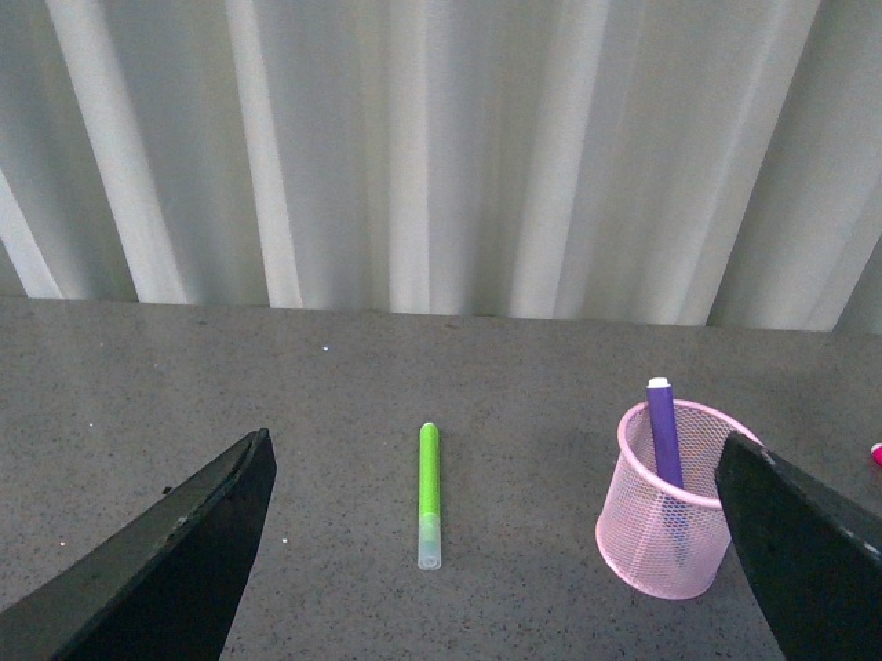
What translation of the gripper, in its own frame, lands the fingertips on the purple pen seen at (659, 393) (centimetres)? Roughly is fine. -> right by 13 centimetres, down by 14 centimetres, forward by 21 centimetres
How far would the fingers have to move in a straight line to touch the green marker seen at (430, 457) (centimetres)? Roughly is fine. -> 35 centimetres
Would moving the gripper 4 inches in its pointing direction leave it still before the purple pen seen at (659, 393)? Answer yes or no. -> yes
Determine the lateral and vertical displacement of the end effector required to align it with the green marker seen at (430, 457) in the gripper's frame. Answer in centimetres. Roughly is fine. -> left by 2 centimetres, down by 23 centimetres
